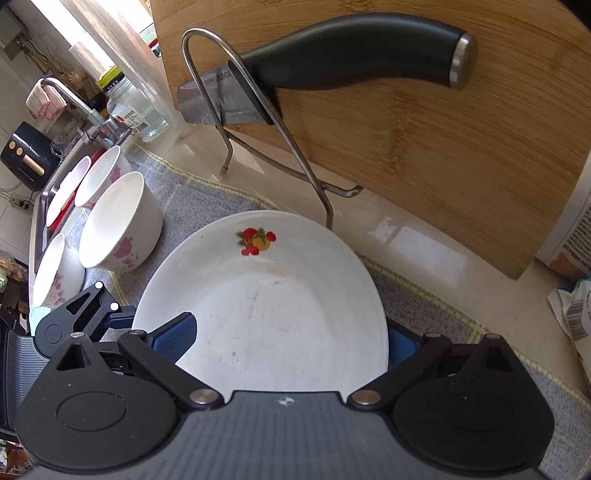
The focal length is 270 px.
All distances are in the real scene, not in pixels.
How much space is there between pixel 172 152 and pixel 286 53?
0.302m

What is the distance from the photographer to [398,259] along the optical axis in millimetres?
162

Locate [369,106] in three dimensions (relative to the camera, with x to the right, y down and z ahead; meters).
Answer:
(0.035, -0.061, 0.099)

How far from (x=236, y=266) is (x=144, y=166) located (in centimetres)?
26.8

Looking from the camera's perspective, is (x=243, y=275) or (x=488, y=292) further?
(x=243, y=275)

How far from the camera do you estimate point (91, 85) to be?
0.663m

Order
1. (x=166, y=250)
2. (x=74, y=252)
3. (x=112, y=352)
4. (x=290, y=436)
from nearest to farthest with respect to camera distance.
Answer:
1. (x=290, y=436)
2. (x=112, y=352)
3. (x=166, y=250)
4. (x=74, y=252)

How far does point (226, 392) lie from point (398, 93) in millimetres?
188

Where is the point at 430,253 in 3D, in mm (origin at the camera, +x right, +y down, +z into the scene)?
(90, 0, 155)

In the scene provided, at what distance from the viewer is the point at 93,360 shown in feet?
0.205

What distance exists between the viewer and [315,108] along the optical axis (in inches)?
4.83

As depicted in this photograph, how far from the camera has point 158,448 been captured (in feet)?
0.126

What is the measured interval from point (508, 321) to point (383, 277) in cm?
8.5

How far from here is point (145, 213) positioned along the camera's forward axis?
225mm

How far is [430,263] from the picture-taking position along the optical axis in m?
0.152

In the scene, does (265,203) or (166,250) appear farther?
(166,250)

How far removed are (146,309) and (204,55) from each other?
19.9 centimetres

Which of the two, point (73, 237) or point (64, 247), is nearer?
point (64, 247)

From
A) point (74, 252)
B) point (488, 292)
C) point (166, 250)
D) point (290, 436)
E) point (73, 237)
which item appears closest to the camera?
point (290, 436)

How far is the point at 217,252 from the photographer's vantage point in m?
0.197

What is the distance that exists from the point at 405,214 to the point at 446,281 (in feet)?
0.178

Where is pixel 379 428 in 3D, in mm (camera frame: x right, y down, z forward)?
(19, 36, 46)

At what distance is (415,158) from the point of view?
0.321 feet
